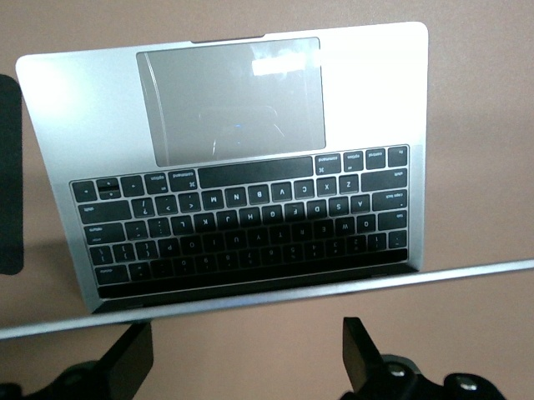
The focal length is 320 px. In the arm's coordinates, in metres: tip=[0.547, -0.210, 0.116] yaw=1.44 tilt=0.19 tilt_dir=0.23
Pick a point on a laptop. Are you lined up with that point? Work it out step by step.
Laptop: pixel (239, 167)
Spot straight below the gripper: (248, 241)
Error right in the picture ~ -0.003 m
Error up in the picture ~ 0.064 m
Picture right, in the arm's axes = (cos(yaw), sin(yaw)) = (cos(1.44), sin(1.44)) = (0.130, 0.991)
Picture up, in the arm's axes = (-sin(yaw), cos(yaw)) = (-0.991, 0.130)
Move = error right * picture right + error up * picture up = -0.003 * (0.130, 0.991) + 0.064 * (-0.991, 0.130) = (-0.064, 0.005) m
New position = tip + move = (0.547, -0.210) + (-0.064, 0.005) = (0.483, -0.205) m
Length of the move = sqrt((-0.064)**2 + 0.005**2) = 0.064 m
Lined up (within 0.02 m)? 0.064 >= 0.02, so no
